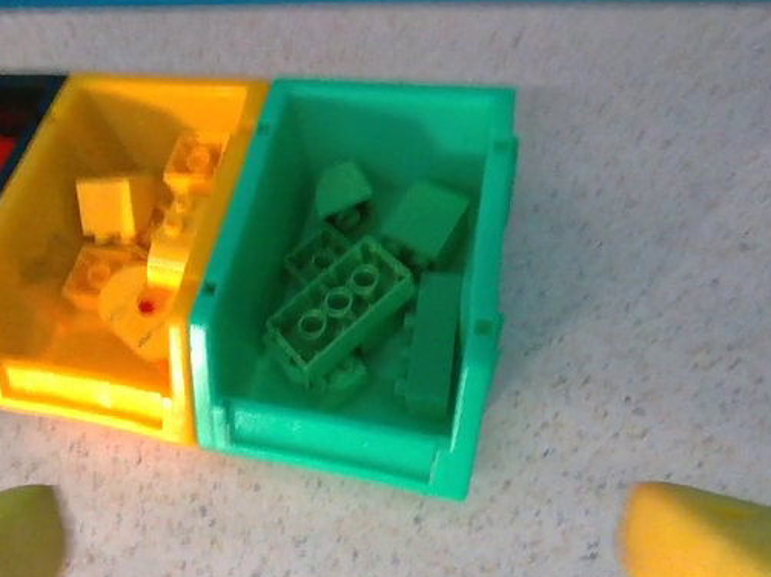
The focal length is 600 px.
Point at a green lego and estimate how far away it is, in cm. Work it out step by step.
Location: (343, 194)
Edges: (329, 223), (357, 167)
Size in pixels = sqrt((357 - 329)^2 + (223 - 167)^2) = 63 px
Real size: about 3.4 cm
Distance from the camera = focal length * real size / size in pixels = 600 * 3.4 / 63 = 32.4 cm
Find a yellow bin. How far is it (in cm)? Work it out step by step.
Location: (49, 347)
Edges: (61, 416), (131, 78)
Size in pixels = sqrt((131 - 61)^2 + (416 - 78)^2) = 345 px
Real size: about 18.0 cm
Distance from the camera = focal length * real size / size in pixels = 600 * 18.0 / 345 = 31.3 cm
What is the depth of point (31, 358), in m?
0.318
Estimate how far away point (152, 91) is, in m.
0.320
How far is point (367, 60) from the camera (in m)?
0.412
